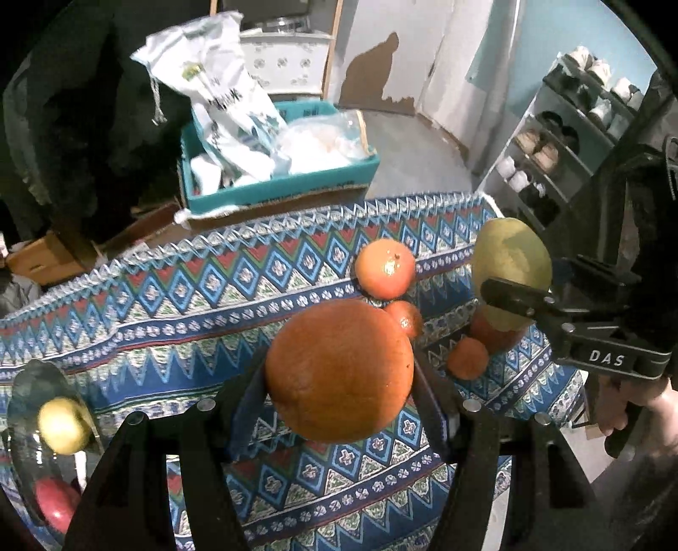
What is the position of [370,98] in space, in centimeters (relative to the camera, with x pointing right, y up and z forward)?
(21.3, 117.7, 131.7)

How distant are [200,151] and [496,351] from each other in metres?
0.603

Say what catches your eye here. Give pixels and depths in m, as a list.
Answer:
- deep orange fruit (339,371): 0.085 m
- teal box (280,187): 0.388 m

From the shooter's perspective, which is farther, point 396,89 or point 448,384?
point 396,89

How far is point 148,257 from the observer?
23.4 cm

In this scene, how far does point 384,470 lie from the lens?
200mm

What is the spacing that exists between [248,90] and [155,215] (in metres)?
0.407

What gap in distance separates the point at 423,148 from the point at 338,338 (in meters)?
1.470

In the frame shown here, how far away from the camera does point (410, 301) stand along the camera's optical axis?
0.306 m

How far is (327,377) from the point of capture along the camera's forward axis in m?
0.084

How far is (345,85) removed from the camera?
1.196m

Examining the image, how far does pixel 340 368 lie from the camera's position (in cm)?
8.5

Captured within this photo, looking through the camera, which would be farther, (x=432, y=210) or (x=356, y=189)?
(x=356, y=189)

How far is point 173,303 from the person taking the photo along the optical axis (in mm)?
228

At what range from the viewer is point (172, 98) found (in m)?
0.278

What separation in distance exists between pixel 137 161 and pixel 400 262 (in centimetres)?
52.0

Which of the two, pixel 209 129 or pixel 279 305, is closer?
pixel 279 305

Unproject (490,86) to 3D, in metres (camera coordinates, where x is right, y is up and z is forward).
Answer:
(0.816, 1.057, 0.887)
